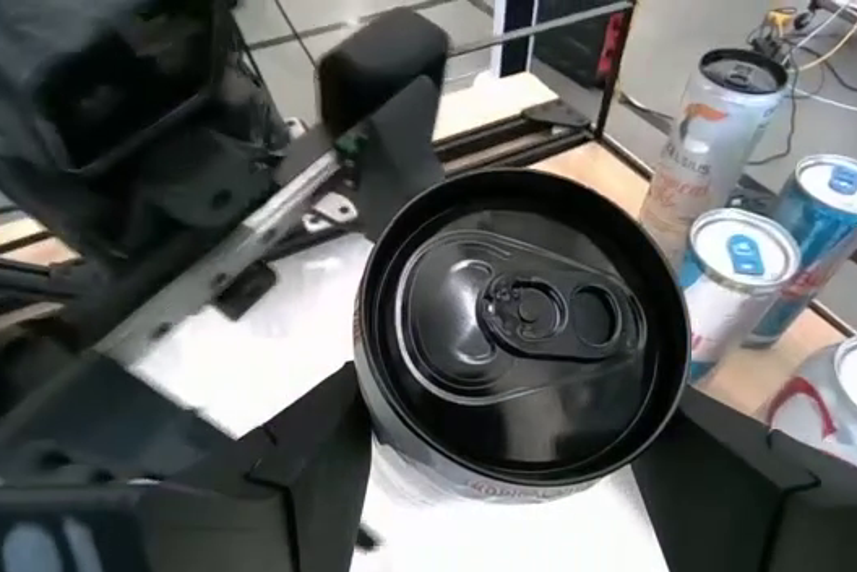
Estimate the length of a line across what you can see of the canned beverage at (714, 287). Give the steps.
True size: about 5.2 cm
Edges: (683, 264), (757, 320)
Size in pixels = sqrt((757 - 683)^2 + (320 - 264)^2) = 93 px
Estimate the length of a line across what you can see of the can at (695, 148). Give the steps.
True size: about 5.6 cm
Edges: (670, 134), (740, 172)
Size in pixels = sqrt((740 - 670)^2 + (172 - 134)^2) = 80 px
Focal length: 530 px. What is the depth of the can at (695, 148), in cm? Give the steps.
Distance from the camera = focal length * true size / size in pixels = 530 * 5.6 / 80 = 37.1 cm
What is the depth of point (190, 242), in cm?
14.2
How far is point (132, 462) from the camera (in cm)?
11.2
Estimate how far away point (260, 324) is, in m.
0.449
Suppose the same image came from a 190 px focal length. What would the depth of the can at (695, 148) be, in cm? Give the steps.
Distance from the camera = focal length * true size / size in pixels = 190 * 5.6 / 80 = 13.3 cm
